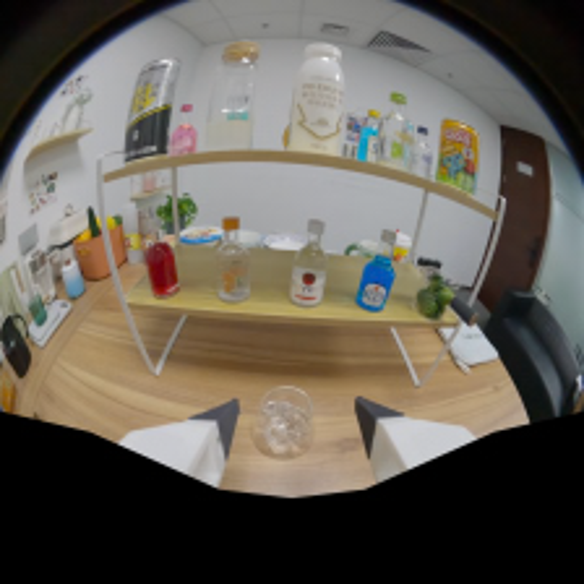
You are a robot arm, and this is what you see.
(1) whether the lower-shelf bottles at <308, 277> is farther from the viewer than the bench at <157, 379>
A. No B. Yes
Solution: A.
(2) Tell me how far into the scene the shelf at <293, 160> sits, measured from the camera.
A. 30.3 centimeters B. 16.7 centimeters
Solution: B.
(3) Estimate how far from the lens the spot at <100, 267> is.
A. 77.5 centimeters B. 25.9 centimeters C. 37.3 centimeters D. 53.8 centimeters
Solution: D.
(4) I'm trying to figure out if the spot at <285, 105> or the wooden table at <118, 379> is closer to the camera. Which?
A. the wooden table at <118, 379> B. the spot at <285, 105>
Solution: A.
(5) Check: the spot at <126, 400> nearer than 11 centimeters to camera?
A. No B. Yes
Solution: A.
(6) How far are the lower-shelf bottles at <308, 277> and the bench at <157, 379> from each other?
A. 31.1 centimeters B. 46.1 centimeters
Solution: A.
